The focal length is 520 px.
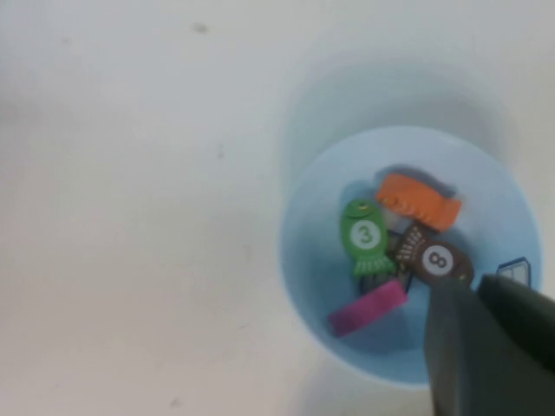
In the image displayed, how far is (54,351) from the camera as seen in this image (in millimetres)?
284

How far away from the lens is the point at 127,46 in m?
0.33

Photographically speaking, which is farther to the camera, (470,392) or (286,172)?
(286,172)

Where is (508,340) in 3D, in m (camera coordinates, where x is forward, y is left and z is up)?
(0.085, -0.038, -0.020)

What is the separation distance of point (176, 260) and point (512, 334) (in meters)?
0.23

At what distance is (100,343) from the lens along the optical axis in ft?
0.94

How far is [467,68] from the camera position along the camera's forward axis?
32.4 cm

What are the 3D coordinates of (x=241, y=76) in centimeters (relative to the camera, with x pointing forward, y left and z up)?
(32.3, 1.8, 8.5)

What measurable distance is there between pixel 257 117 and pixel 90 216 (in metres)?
0.11

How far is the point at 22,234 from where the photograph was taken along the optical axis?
0.986 ft

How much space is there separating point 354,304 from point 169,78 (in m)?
0.18

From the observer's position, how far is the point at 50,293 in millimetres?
292

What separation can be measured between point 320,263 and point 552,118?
166 mm

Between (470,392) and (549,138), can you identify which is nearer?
(470,392)

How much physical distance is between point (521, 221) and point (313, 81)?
0.472ft

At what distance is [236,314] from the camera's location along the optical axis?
0.944 feet

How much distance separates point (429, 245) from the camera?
282 mm

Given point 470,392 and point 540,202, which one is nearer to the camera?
point 470,392

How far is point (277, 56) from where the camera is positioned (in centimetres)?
32.6

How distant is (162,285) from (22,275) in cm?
7.9

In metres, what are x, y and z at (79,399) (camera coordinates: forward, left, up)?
(0.278, 0.101, -0.098)
